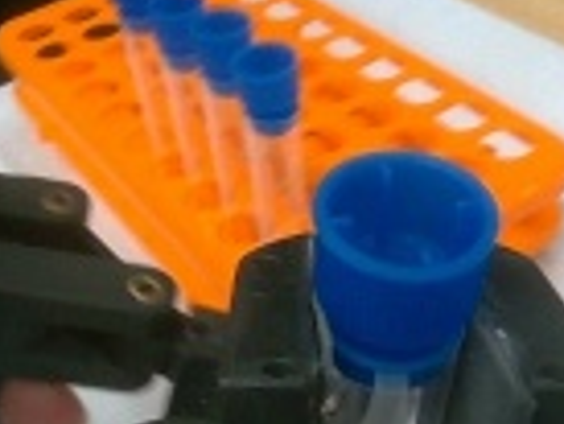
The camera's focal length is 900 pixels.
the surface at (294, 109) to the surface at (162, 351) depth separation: 0.087 meters
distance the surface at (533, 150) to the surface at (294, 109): 0.107 meters
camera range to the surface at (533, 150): 0.296 meters
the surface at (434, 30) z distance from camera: 0.461 meters
